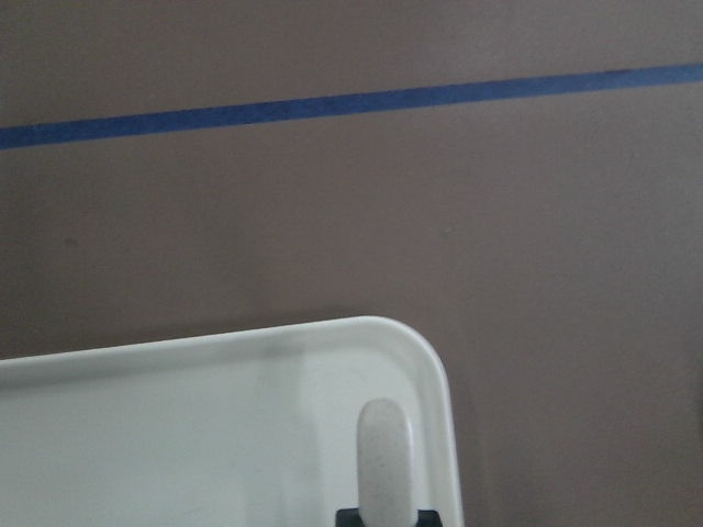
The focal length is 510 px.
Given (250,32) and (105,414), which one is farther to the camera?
(250,32)

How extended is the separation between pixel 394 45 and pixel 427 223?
0.091 m

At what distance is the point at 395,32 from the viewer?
0.251m

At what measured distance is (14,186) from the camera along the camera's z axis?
0.221 m

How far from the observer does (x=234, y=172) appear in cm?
23.1

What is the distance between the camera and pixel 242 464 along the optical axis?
0.676 ft

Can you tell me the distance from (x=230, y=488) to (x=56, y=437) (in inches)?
2.82

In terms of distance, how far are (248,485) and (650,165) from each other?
23.6 centimetres

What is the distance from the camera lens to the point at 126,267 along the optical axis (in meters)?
0.219

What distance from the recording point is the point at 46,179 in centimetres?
22.3

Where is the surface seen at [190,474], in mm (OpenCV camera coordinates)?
(-64, 83, 204)

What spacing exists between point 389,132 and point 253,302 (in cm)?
10.1

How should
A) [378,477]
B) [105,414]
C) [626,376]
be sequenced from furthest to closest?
[626,376] > [105,414] > [378,477]

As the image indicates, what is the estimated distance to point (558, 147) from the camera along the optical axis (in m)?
0.246

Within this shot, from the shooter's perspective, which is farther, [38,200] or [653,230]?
[653,230]

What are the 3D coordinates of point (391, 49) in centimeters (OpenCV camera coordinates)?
(1.9, -10.5, 24.9)

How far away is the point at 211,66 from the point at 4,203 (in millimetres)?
109

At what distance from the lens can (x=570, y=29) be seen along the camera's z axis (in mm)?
259

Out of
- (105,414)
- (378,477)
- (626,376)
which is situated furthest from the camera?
(626,376)

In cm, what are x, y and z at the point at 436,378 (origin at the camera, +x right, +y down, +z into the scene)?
(3.5, 4.6, 21.2)

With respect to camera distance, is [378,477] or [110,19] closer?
[378,477]

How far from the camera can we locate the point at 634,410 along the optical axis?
0.741 feet

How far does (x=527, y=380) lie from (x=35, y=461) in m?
0.205
